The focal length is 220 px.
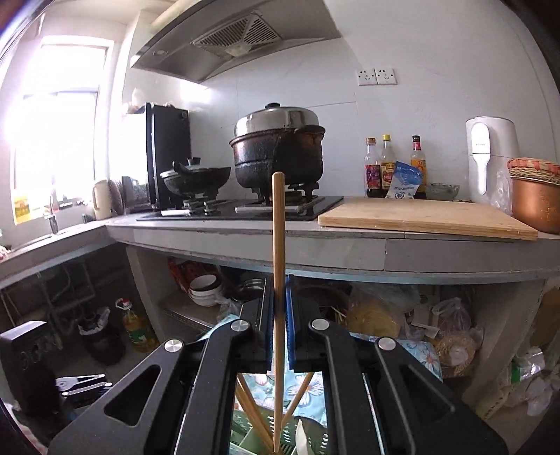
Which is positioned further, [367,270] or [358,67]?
[358,67]

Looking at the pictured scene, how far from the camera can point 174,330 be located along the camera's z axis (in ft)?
3.184

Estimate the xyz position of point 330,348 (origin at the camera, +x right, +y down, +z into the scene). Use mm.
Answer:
(19, 41, 66)

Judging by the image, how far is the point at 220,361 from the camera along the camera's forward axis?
6.0 cm

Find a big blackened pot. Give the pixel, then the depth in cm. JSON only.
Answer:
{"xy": [278, 151], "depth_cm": 51.6}

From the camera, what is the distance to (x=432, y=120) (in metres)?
0.614

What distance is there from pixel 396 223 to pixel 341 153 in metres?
0.614

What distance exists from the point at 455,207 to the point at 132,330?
150.4 cm

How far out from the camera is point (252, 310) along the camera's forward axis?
0.095 meters

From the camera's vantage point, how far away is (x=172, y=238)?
55.8cm

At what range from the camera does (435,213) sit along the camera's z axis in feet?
1.108

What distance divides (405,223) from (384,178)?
505 mm

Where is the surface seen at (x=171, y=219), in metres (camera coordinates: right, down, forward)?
(-0.340, -0.037, 0.631)

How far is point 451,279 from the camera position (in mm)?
301

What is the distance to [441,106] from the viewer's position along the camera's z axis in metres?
0.574

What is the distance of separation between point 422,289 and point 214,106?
134.9cm

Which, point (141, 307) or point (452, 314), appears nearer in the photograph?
point (452, 314)

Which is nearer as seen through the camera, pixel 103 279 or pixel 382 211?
pixel 382 211
